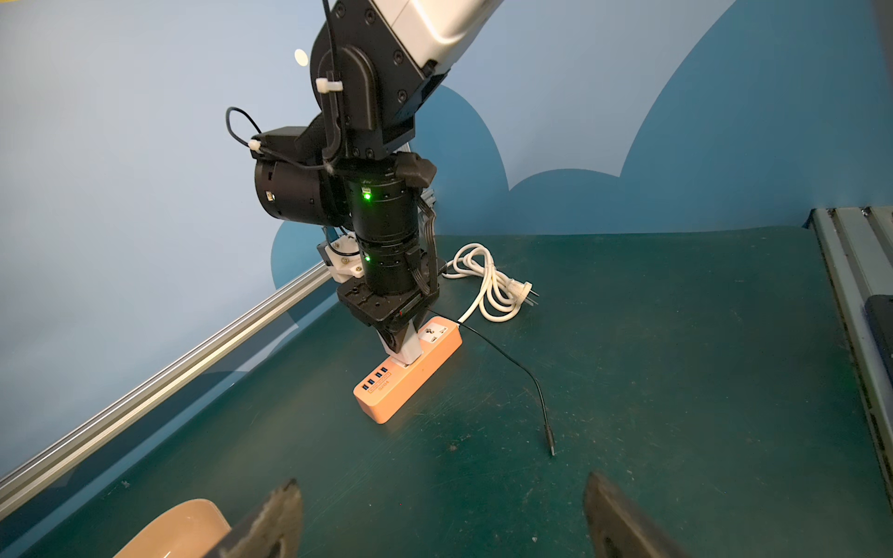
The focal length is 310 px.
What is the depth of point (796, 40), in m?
0.360
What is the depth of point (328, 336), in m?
0.526
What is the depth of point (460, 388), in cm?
36.5
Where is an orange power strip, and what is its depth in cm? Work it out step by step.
Pixel: (405, 391)
Edges: (364, 411), (453, 322)
Size in pixels = sqrt((453 - 364)^2 + (411 - 322)^2) = 126 px
Physical size: about 15.0 cm
Depth = focal length * physical size / size in pixels = 310 * 15.0 / 126 = 36.9 cm
